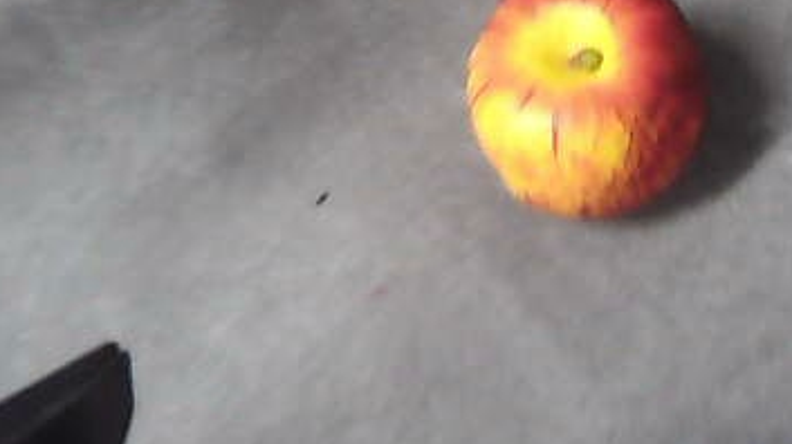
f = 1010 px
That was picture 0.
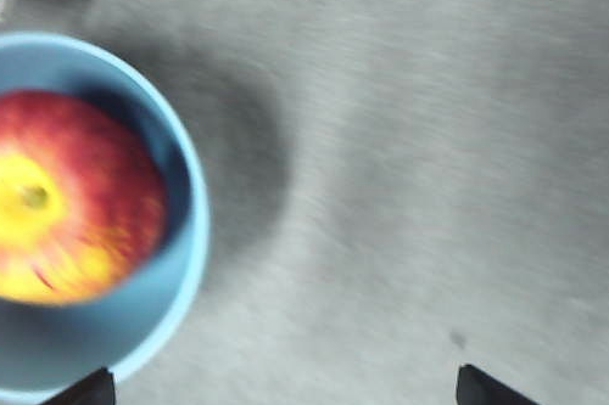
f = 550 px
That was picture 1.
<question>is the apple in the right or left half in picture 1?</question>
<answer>left</answer>
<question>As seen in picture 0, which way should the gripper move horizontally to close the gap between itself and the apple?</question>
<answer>right</answer>
